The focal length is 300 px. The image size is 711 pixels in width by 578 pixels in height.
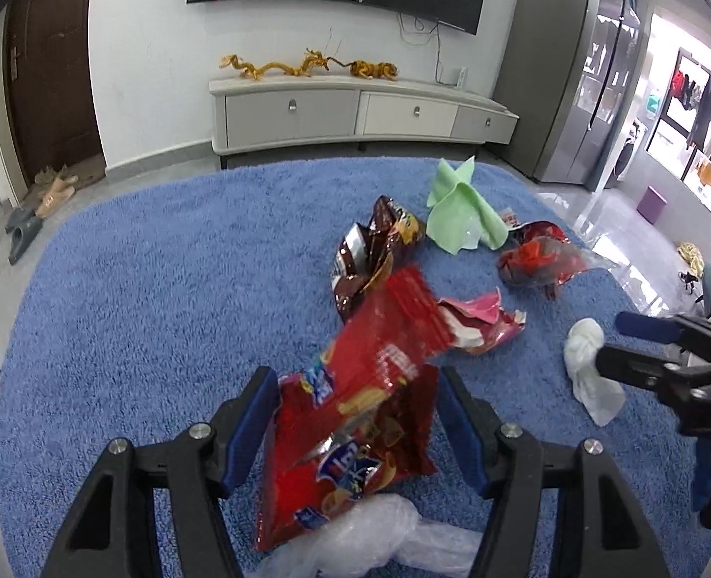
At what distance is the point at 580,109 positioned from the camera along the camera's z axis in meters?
1.274

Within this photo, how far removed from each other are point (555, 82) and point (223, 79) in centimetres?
188.4

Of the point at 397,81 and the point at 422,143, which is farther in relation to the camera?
the point at 422,143

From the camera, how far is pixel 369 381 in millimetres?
82

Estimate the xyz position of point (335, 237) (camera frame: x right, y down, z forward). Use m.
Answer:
(-0.015, -0.038, 0.224)

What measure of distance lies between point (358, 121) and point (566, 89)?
4.433 feet

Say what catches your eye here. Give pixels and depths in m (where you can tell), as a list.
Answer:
- balcony window [667, 142]
- red snack bag [360, 402]: 0.081 m

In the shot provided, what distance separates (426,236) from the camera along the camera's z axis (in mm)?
238

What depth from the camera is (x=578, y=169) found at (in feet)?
5.775

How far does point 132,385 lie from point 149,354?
2.2 cm

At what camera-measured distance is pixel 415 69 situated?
1395 millimetres

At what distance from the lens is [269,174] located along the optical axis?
27.6 cm

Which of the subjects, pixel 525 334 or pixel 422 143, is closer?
pixel 525 334

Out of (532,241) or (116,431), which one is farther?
(532,241)

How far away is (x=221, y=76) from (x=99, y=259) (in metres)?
1.342

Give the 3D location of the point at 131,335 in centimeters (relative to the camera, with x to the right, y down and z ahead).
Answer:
(-13.7, 2.8, 14.6)

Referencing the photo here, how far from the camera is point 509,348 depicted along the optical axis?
176 mm

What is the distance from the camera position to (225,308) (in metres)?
0.170
